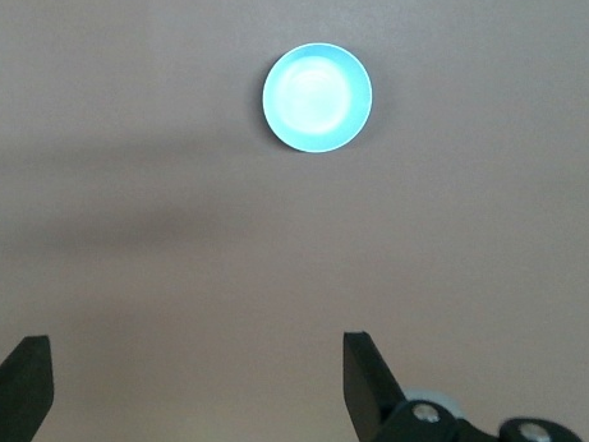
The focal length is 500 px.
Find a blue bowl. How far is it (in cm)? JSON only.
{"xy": [317, 96], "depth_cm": 57.4}
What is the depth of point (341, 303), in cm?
62.2
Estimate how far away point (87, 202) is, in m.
0.610
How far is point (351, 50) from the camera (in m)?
0.571
